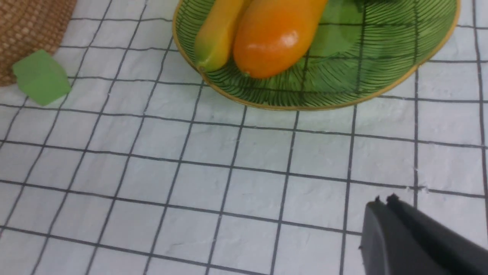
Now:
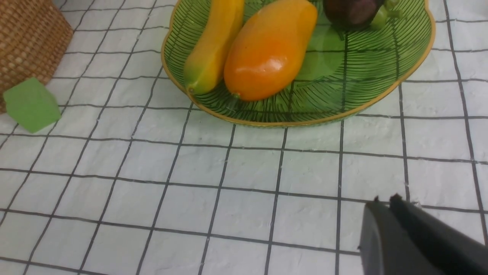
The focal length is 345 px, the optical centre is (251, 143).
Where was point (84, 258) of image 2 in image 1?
[101, 233]
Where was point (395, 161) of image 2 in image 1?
[406, 145]
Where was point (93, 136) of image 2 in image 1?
[104, 110]
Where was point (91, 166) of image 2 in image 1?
[104, 142]
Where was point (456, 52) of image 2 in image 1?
[478, 30]
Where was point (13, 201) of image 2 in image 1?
[29, 175]
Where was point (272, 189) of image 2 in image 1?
[283, 170]
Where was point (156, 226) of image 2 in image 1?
[170, 203]
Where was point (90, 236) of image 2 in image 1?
[106, 212]
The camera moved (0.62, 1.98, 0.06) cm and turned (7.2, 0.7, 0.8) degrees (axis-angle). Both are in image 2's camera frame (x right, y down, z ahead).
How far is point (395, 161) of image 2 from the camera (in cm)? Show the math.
Match in image 1: (406, 145)
Lens distortion: small
Corrected for the turn = (406, 145) rotated by (-7.2, -0.7, -0.8) degrees = (403, 186)
Shift in y = 186 - 161 = 25 px
Pixels from centre = 186 - 143 = 43 px
Depth = (focal length * move down - pixels from centre * move ahead) / shift = (345 * 1.98 - 43 * 0.06) / 25 = (683.1 - 2.58) / 25 = 680.52 / 25 = 27.2 cm
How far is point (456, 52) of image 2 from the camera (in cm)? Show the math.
Match in image 1: (478, 30)
Lens distortion: small
Corrected for the turn = (478, 30) rotated by (-7.2, -0.7, -0.8) degrees = (464, 74)
Shift in y = 74 - 52 = 22 px
Pixels from centre = 74 - 143 = -69 px
Depth = (focal length * move down - pixels from centre * move ahead) / shift = (345 * 1.98 - (-69) * 0.06) / 22 = (683.1 - (-4.14)) / 22 = 687.24 / 22 = 31.2 cm
